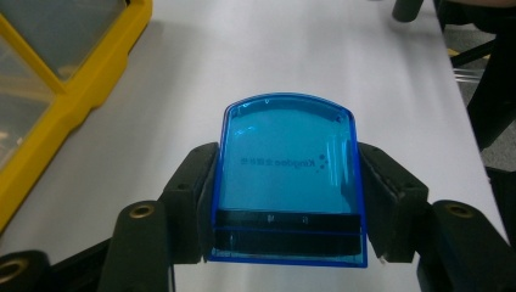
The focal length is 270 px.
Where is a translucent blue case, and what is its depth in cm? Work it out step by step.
Location: (289, 217)
Opposite edges: (287, 262), (295, 93)
Size in pixels = sqrt((295 - 287)**2 + (262 - 93)**2) = 169 px
True size ~ 5.2 cm
Distance from the camera = focal length * true size / size in pixels = 270 * 5.2 / 169 = 8.3 cm
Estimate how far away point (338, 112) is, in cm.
8.7
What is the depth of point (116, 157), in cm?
19.8
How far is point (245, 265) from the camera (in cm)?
16.3
